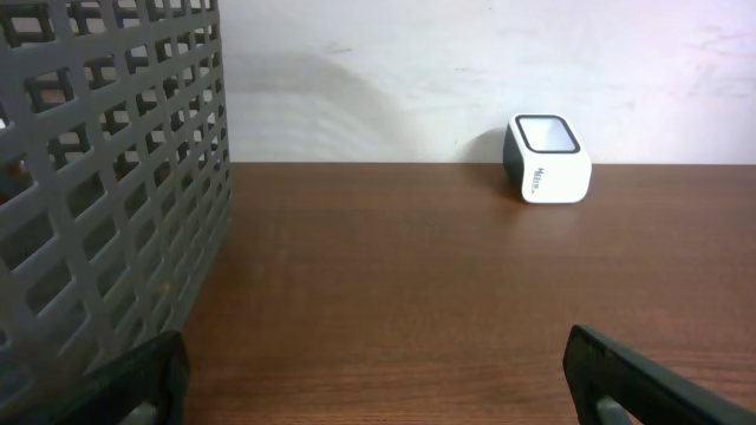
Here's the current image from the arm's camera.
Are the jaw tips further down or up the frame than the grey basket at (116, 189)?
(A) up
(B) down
B
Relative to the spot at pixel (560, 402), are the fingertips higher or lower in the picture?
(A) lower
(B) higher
B
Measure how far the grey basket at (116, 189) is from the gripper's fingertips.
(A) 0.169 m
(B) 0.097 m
A
